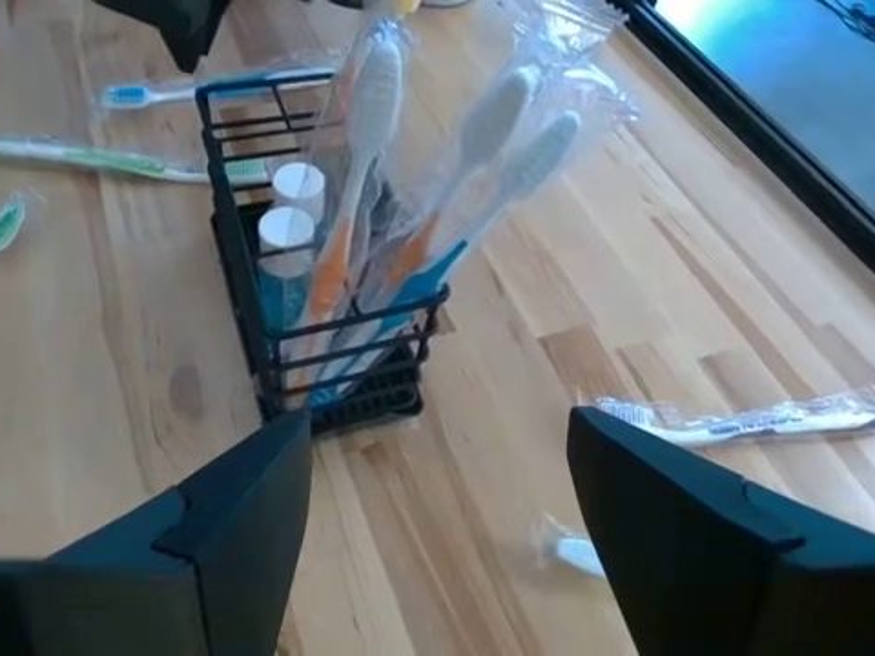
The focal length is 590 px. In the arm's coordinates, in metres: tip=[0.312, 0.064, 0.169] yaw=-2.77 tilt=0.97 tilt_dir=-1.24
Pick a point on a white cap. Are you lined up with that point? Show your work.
White cap: at (287, 225)
Where the gripper would land, going straight down: (388, 606)
Error right in the picture ≈ -0.049 m
Error up in the picture ≈ 0.123 m
Picture right, in the arm's axes = (cos(yaw), sin(yaw)) = (cos(-2.77), sin(-2.77)) = (-0.932, -0.363)
Picture up, in the arm's axes = (-sin(yaw), cos(yaw)) = (0.363, -0.932)
Move = error right × picture right + error up × picture up = -0.049 × (-0.932, -0.363) + 0.123 × (0.363, -0.932) = (0.090, -0.097) m
New position = tip + move = (0.312, 0.064) + (0.090, -0.097) = (0.402, -0.033) m
Length of the move = √(0.090² + (-0.097)²) = 0.132 m
Lined up (within 0.02 m)? 0.132 ≥ 0.02, so no
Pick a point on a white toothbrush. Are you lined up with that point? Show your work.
White toothbrush: at (372, 119)
Where the gripper would land, going straight down: (388, 606)
Error right in the picture ≈ -0.017 m
Error up in the picture ≈ 0.098 m
Picture right, in the arm's axes = (cos(yaw), sin(yaw)) = (cos(-2.77), sin(-2.77)) = (-0.932, -0.363)
Picture up, in the arm's axes = (-sin(yaw), cos(yaw)) = (0.363, -0.932)
Move = error right × picture right + error up × picture up = -0.017 × (-0.932, -0.363) + 0.098 × (0.363, -0.932) = (0.051, -0.085) m
New position = tip + move = (0.312, 0.064) + (0.051, -0.085) = (0.363, -0.021) m
Length of the move = √(0.051² + (-0.085)²) = 0.099 m
Lined up (within 0.02 m)? 0.099 ≥ 0.02, so no
